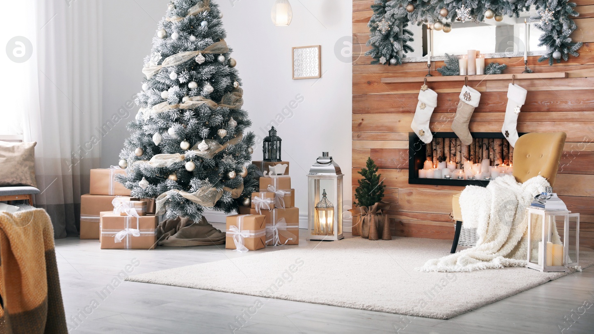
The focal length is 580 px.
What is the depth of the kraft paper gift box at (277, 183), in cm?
427.0
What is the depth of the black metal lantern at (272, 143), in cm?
466.8
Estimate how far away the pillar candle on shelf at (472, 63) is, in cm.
448.8
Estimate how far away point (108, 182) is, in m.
4.367
